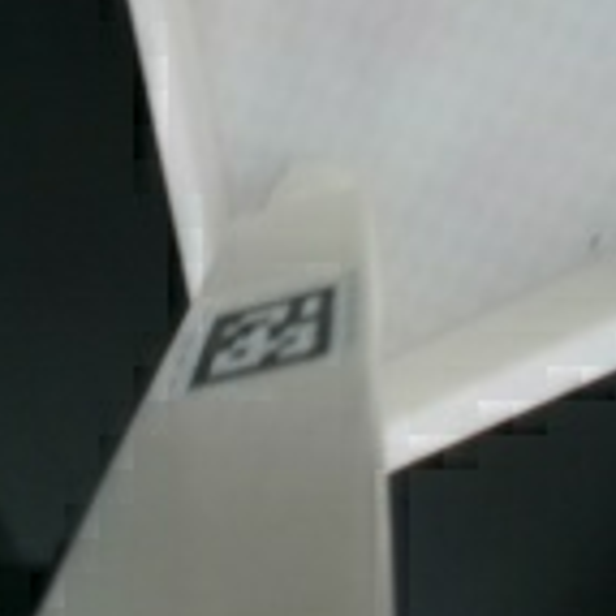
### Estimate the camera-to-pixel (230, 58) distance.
17.6 centimeters

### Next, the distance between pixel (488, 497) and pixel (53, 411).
12.4 centimeters

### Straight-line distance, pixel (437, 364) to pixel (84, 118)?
10.1 centimeters

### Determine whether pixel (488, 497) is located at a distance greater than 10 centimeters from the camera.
yes

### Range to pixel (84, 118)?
18.1 centimeters

